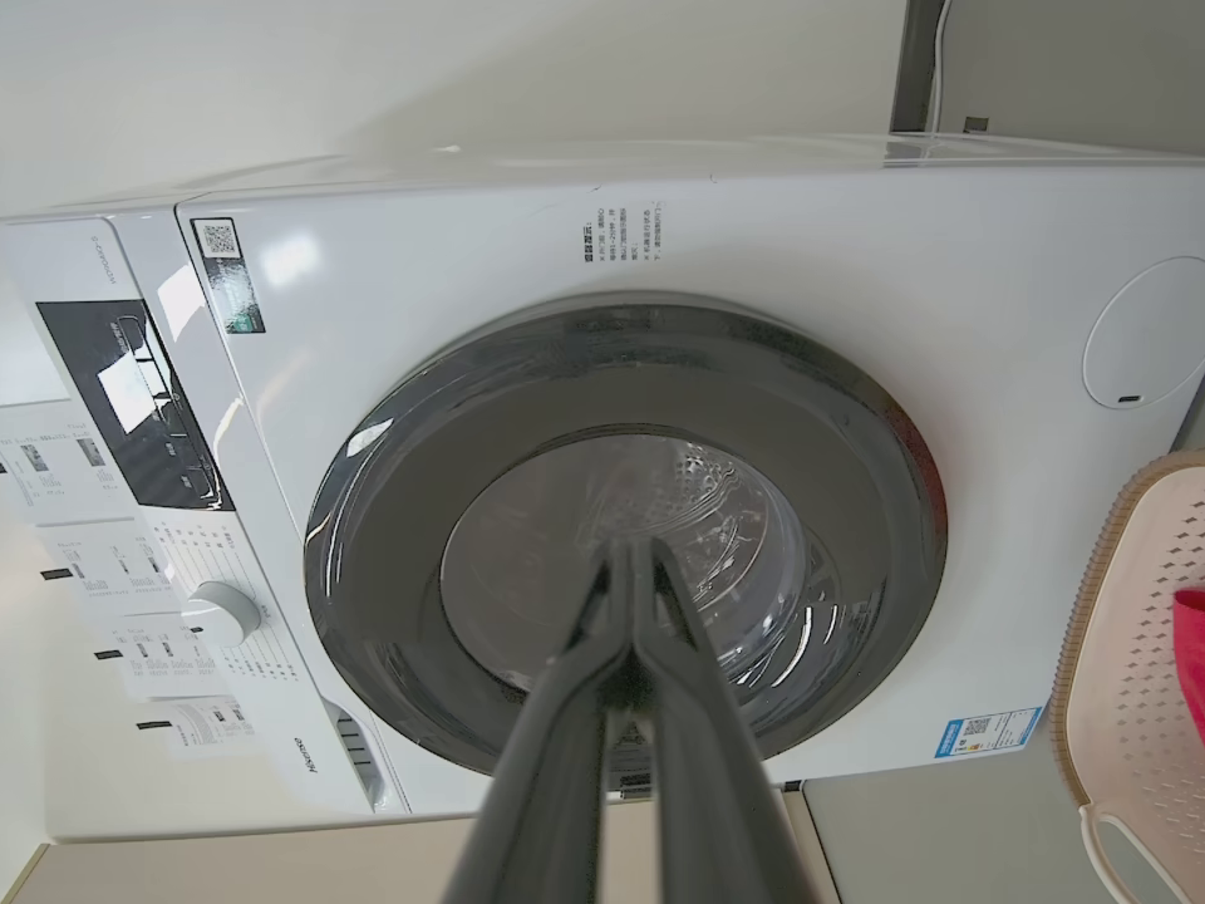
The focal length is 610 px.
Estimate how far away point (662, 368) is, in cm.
34.9
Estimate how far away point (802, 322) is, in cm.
37.4
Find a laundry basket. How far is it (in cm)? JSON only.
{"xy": [1204, 500], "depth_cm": 35.5}
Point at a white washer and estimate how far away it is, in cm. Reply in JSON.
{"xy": [896, 322], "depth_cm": 37.9}
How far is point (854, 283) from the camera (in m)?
0.365
